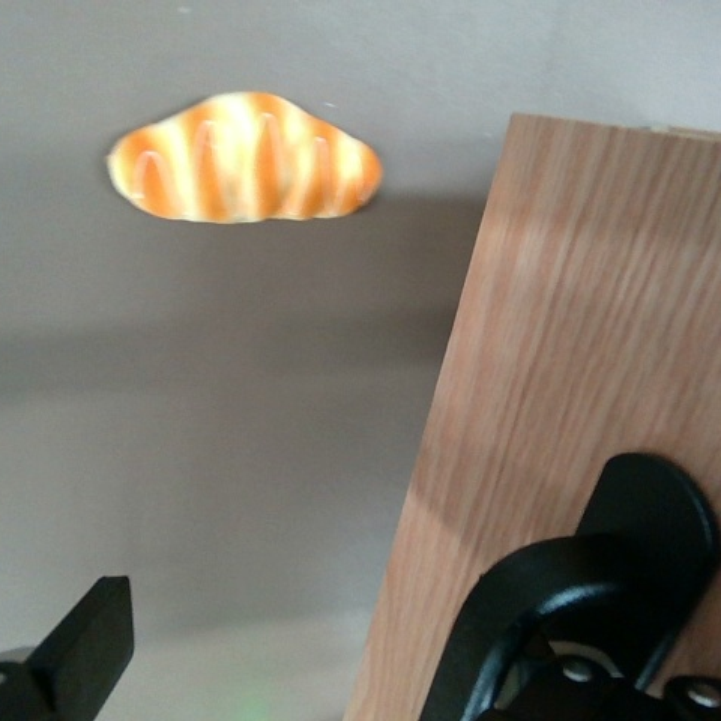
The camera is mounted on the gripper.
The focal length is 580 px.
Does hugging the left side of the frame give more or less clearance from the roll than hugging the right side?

Less.

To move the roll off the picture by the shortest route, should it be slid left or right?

Left.

